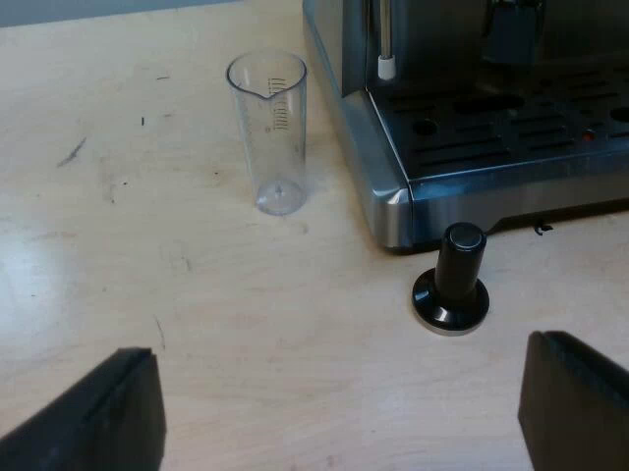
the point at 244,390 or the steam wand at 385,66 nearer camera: point at 244,390
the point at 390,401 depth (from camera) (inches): 13.7
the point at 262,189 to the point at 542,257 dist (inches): 8.0
